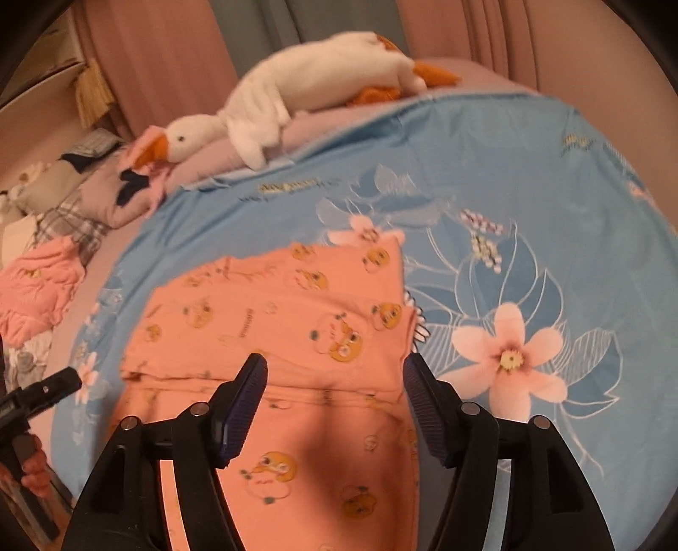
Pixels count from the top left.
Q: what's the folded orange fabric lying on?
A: the blue floral sheet
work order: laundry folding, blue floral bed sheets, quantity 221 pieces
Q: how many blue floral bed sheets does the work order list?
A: the work order lists 221 pieces.
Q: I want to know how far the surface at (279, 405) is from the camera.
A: ~7.6 in
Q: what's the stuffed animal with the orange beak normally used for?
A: cuddling or playing with
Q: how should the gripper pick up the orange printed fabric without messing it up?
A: pinch it gently by an edge and lift slowly so the folds stay neat.
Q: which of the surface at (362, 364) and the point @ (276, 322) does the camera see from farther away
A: the point @ (276, 322)
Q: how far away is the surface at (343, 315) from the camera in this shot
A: ~9.1 in
